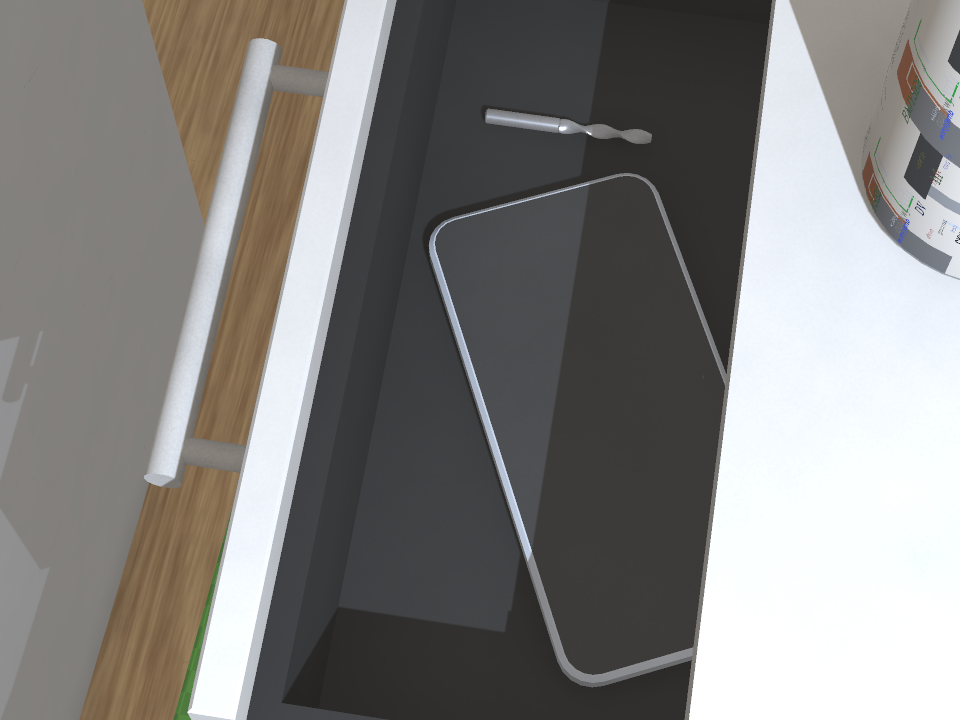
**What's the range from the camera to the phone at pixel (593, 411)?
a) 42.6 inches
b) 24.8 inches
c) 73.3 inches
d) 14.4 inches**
b

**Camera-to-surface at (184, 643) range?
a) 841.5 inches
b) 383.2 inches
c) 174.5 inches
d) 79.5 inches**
d

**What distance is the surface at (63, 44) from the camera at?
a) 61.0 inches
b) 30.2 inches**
a

